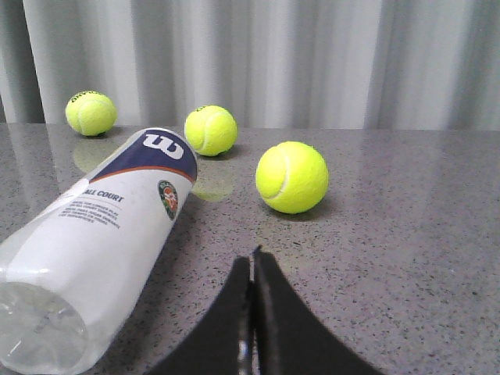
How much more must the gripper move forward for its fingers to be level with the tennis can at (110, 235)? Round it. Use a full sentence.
For the fingertips to be even with the tennis can at (110, 235), the arm must advance 8 centimeters.
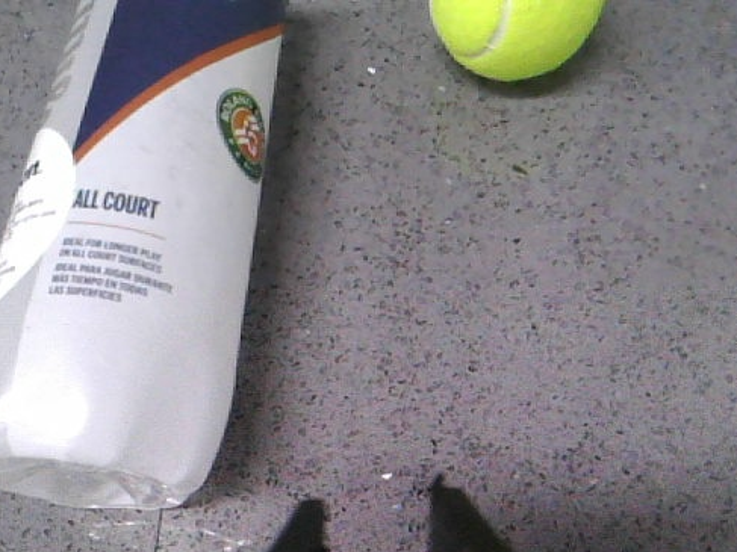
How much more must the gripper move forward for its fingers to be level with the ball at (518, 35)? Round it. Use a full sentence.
For the fingertips to be even with the ball at (518, 35), the arm must advance 20 centimeters.
